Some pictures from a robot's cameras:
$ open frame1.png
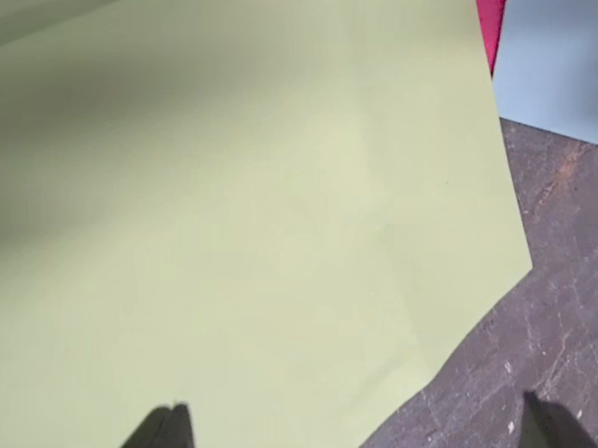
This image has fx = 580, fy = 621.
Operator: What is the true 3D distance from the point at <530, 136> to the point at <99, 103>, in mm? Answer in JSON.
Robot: {"answer_mm": 165}
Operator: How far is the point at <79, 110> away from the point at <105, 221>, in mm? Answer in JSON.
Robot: {"answer_mm": 25}
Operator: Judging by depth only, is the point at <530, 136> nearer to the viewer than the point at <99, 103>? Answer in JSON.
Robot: {"answer": false}
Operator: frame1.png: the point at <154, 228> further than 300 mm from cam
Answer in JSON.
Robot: {"answer": false}
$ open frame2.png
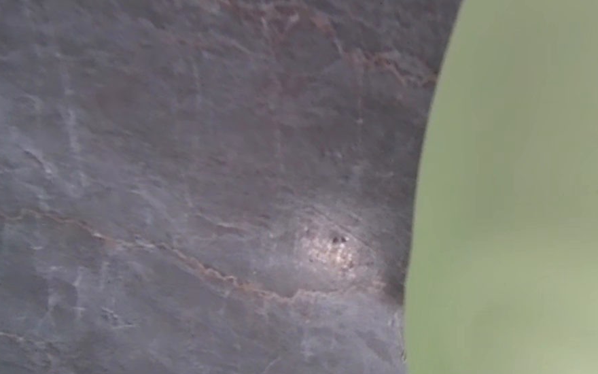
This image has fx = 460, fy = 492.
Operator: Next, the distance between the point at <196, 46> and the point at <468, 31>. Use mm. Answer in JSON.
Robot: {"answer_mm": 57}
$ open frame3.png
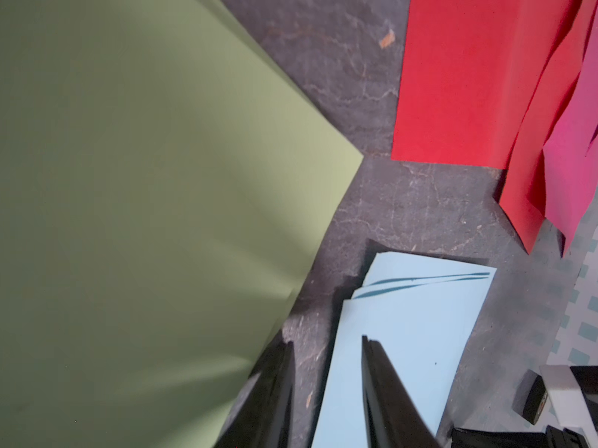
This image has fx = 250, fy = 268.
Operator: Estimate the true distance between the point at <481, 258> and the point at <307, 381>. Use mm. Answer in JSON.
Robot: {"answer_mm": 158}
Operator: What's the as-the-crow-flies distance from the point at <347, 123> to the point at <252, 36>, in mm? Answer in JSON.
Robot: {"answer_mm": 39}
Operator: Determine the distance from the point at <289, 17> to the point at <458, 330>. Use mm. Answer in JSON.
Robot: {"answer_mm": 213}
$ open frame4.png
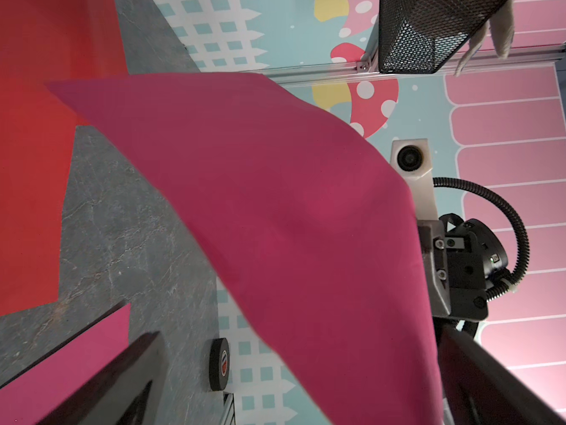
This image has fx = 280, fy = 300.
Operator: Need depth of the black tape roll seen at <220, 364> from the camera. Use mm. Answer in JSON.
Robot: {"answer_mm": 582}
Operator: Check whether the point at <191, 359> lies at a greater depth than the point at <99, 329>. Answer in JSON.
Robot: {"answer": true}
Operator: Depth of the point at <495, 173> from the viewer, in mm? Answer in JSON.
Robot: {"answer_mm": 705}
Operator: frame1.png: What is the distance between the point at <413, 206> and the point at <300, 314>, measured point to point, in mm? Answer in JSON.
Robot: {"answer_mm": 49}
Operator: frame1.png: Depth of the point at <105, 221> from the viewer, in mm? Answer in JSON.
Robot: {"answer_mm": 140}
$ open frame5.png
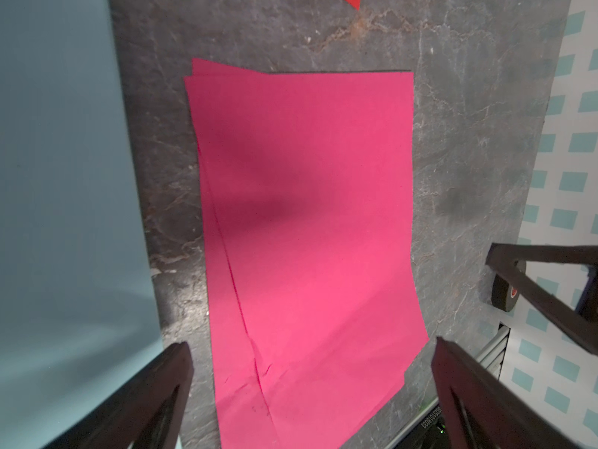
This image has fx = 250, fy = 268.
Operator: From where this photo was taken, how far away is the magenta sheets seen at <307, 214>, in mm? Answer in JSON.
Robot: {"answer_mm": 140}
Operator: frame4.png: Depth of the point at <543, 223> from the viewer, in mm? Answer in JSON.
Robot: {"answer_mm": 695}
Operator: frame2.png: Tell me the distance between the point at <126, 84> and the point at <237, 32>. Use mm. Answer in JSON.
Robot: {"answer_mm": 29}
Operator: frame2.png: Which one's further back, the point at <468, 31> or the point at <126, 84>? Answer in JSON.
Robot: {"answer": "point at <126, 84>"}
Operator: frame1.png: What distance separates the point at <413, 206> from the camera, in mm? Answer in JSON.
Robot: {"answer_mm": 190}
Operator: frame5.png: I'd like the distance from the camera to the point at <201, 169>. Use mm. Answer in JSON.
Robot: {"answer_mm": 104}
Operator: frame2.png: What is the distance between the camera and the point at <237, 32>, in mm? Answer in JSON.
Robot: {"answer_mm": 106}
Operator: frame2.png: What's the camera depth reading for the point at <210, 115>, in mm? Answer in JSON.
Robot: {"answer_mm": 114}
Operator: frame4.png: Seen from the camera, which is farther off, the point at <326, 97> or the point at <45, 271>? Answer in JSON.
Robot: {"answer": "point at <326, 97>"}
